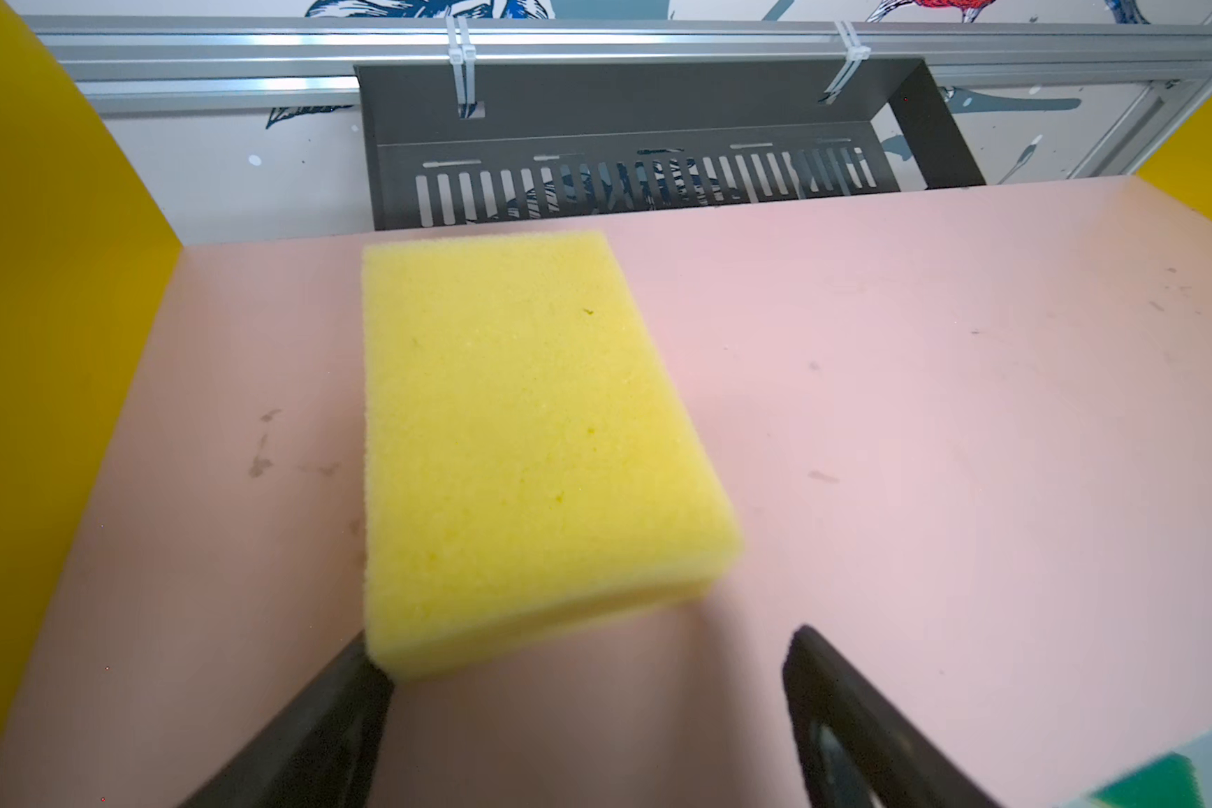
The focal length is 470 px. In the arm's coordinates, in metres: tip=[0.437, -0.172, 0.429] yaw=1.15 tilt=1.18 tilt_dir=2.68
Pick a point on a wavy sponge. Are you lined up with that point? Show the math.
Wavy sponge: pixel (548, 509)
Spot straight below the gripper: (581, 657)
Offset right in the picture ~ -0.009 m
Offset up in the picture ~ 0.018 m
Picture right, in the arm's axes = (cos(yaw), sin(yaw)) = (cos(1.15), sin(1.15)) = (0.408, 0.913)
Picture up, in the arm's axes = (-sin(yaw), cos(yaw)) = (-0.913, 0.408)
Move = offset right * picture right + offset up * picture up = -0.009 * (0.408, 0.913) + 0.018 * (-0.913, 0.408) = (-0.020, -0.001) m
Goal = tip + move = (0.437, -0.172) + (-0.020, -0.001) = (0.417, -0.173) m
Distance to move = sqrt((-0.020)**2 + (-0.001)**2) = 0.02002 m
Lined up (within 0.02 m)? 0.02002 >= 0.02, so no
